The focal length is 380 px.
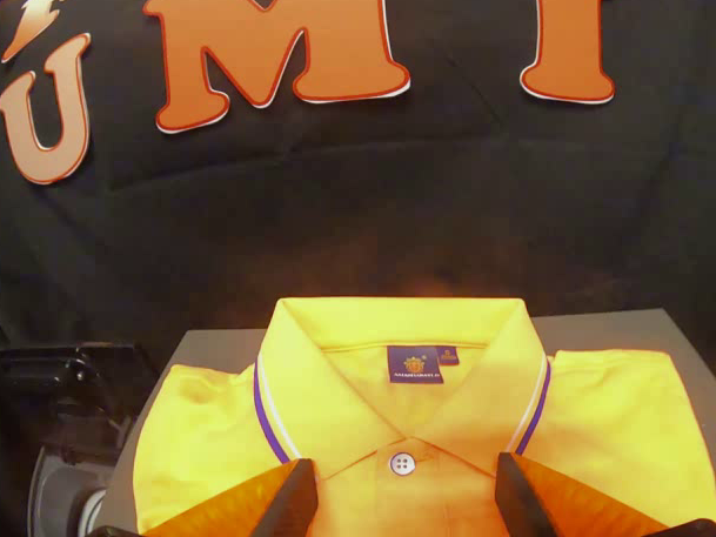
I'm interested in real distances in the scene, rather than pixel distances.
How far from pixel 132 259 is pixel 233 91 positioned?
15.98 inches

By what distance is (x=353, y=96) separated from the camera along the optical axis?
1.517ft

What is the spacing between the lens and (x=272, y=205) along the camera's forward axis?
0.56m

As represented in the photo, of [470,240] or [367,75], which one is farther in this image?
[470,240]

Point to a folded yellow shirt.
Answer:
[420, 467]

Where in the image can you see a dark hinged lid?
[67, 373]

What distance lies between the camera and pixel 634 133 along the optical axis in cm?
45.2

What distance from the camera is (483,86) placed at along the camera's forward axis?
44.3 centimetres

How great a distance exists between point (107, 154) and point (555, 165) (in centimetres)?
72.7

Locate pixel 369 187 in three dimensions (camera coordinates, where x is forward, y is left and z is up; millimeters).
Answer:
(541, -15, 136)

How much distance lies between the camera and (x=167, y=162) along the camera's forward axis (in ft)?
1.72

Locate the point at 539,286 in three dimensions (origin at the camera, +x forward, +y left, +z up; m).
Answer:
(0.627, -0.324, -0.031)

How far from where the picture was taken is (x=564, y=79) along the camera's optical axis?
42.0 centimetres

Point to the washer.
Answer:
(58,508)

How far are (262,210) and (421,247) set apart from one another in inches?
10.15

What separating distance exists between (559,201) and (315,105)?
40.2 cm

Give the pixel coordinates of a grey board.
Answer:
(688, 362)

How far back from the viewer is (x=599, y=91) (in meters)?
0.42

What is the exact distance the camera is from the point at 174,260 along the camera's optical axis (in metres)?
0.64

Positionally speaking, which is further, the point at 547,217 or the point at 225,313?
the point at 225,313

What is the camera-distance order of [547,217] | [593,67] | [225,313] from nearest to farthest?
[593,67], [547,217], [225,313]
